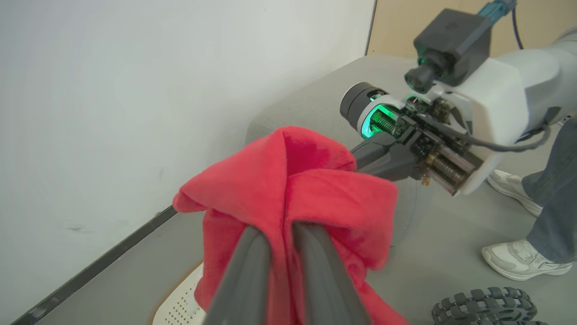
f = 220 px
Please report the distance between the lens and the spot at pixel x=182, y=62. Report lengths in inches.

Maybe 25.4in.

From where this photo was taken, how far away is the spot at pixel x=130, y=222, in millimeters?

Roughly 680mm from the viewpoint.

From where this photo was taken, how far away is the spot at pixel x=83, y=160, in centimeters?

I'd estimate 52.2cm.

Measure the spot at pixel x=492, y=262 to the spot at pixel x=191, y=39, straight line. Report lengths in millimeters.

Roughly 1086mm.

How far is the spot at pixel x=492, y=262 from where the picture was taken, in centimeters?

It's roughly 59.9cm from the lens.

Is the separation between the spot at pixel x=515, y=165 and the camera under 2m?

Yes.

